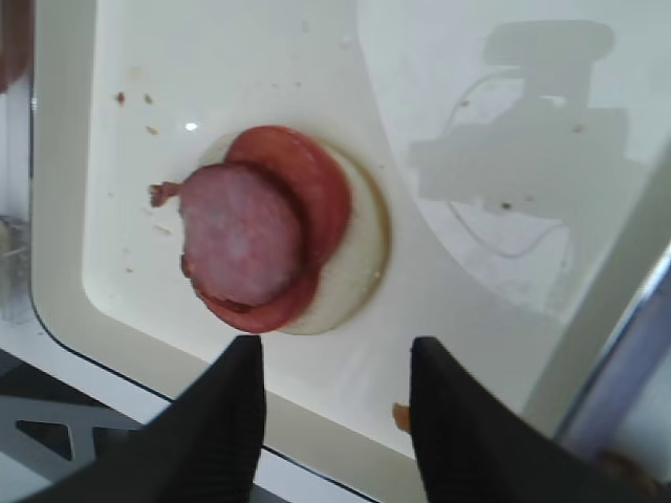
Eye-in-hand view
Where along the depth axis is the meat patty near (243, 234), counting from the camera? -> 18.8 cm.
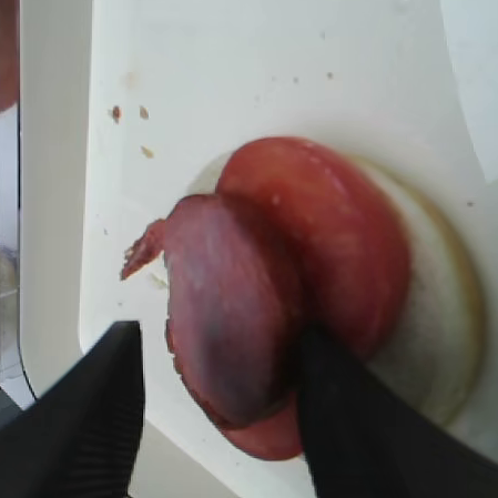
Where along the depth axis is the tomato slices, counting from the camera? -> 11.9 cm.
